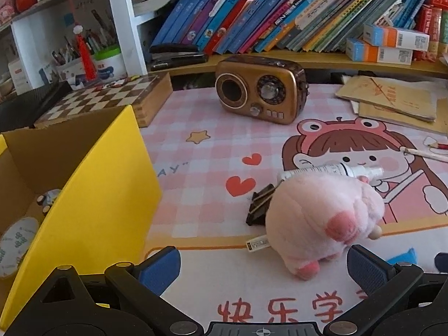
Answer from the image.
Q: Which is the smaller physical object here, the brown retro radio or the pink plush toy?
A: the pink plush toy
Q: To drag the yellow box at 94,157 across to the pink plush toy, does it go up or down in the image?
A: down
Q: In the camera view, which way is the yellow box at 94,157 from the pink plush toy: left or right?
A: left
